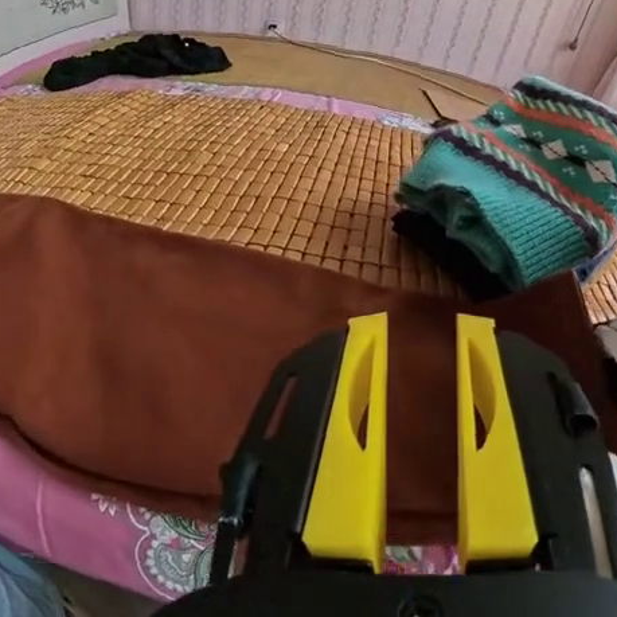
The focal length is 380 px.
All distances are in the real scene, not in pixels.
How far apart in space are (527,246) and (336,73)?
42.65 inches

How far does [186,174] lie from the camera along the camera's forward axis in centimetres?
57.0

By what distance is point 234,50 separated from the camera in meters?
1.245

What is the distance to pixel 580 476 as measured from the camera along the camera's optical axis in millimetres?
56

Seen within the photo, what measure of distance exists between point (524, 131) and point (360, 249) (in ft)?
0.896

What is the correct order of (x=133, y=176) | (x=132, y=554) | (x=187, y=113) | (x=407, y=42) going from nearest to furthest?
(x=132, y=554) < (x=133, y=176) < (x=187, y=113) < (x=407, y=42)

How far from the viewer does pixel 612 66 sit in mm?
1152

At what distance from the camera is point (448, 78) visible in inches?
51.21

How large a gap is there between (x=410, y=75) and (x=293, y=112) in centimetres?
72.9

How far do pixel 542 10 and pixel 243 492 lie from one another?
1.984 metres

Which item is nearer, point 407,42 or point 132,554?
point 132,554

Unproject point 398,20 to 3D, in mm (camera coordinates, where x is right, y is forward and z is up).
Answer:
(311, 1357, 1269)

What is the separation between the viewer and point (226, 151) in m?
0.628

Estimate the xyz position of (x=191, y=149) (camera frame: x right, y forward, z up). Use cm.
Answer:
(-21.4, 62.8, 26.9)

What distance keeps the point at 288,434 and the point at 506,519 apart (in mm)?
48

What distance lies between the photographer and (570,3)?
1063 mm

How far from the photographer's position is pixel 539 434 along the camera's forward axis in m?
0.065

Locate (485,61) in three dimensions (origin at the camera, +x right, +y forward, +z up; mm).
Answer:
(734, 1375, 1150)

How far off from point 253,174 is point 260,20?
143.7 centimetres

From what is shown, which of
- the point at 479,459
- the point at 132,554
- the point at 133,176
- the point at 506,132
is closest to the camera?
the point at 479,459

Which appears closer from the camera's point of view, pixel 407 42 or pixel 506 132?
pixel 506 132

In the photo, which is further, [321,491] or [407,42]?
[407,42]

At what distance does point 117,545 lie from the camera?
239mm
